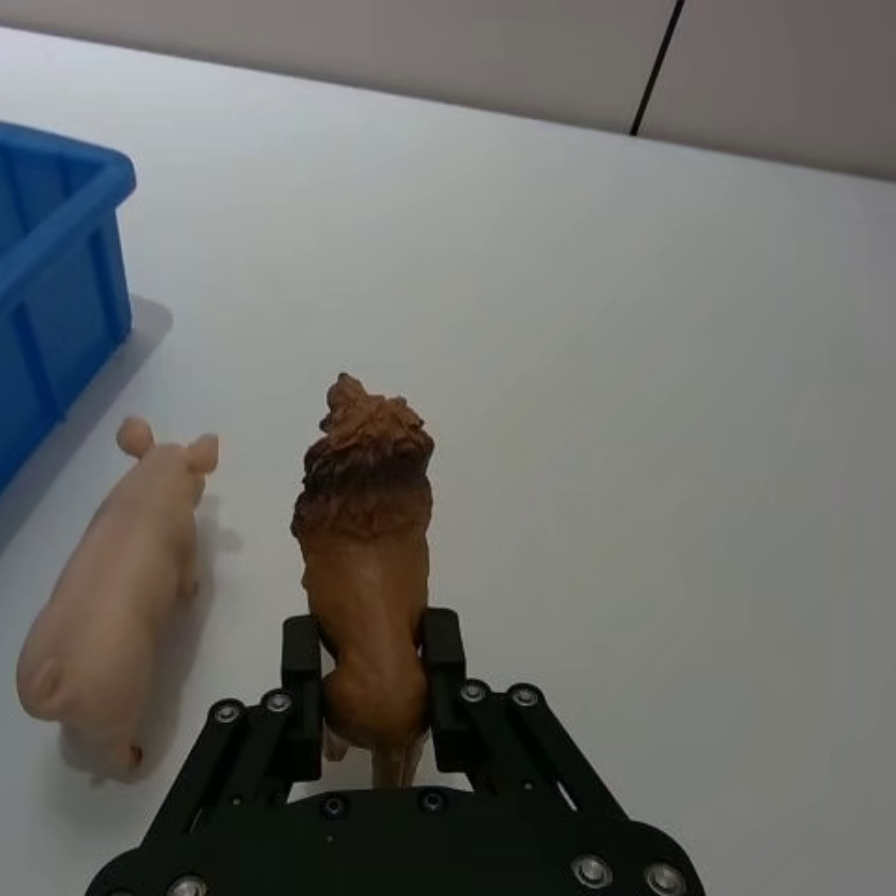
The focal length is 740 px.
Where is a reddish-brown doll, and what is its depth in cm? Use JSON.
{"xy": [363, 540], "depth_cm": 16.4}
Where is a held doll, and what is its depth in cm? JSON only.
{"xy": [368, 579], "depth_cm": 16.2}
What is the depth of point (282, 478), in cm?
26.7
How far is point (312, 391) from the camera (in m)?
0.297
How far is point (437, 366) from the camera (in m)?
0.311
